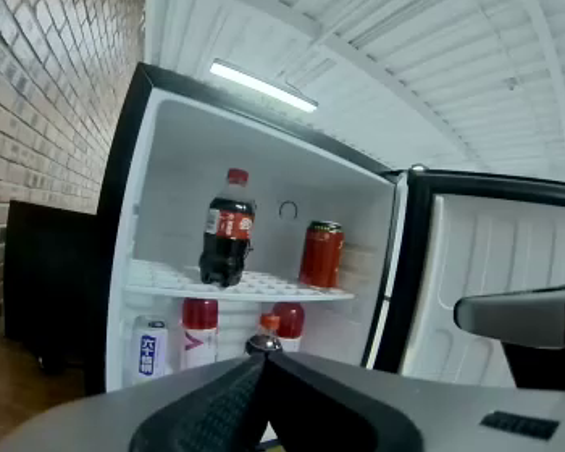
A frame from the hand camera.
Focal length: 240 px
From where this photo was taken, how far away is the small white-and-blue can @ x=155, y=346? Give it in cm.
28.1

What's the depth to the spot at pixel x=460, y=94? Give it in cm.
204.8

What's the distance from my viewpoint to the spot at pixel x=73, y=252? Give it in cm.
43.0

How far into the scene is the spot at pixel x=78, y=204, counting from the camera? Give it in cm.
111.3

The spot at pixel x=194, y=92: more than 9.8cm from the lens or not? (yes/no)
Yes.

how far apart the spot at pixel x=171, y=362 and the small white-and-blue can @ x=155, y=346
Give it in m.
0.118

